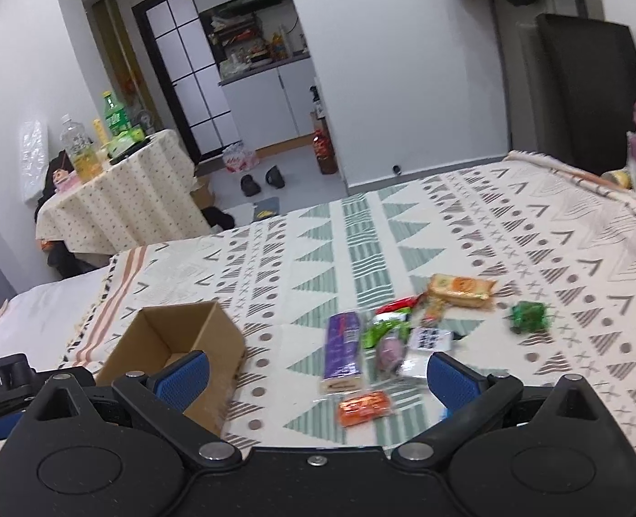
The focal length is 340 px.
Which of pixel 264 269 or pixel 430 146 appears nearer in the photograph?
pixel 264 269

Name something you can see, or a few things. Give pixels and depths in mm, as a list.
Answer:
- biscuit pack (460, 288): 413 mm
- orange packet (365, 407): 320 mm
- green candy (530, 315): 331 mm
- open cardboard box (222, 336): 390 mm
- white packet (429, 340): 353 mm
- purple bar (343, 345): 390 mm

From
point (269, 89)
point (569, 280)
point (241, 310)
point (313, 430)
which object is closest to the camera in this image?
point (313, 430)

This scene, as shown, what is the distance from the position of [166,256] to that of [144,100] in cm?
288.7

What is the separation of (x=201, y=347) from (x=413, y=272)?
1.055 feet

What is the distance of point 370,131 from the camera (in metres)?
1.58

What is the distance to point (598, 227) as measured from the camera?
407 mm

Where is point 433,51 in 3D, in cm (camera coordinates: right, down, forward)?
(53.9, -98.1, 131.5)

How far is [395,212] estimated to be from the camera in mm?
651

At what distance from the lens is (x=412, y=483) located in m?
0.05

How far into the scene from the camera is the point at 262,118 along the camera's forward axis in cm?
266.3

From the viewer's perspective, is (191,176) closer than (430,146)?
Yes

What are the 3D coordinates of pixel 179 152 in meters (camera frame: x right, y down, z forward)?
(-0.477, -0.369, 1.067)

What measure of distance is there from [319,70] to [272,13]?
1807mm

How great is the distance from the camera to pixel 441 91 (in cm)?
143.5

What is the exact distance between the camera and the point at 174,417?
6.6cm

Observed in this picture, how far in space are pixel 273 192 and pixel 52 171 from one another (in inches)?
53.35

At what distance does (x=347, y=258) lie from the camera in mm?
582
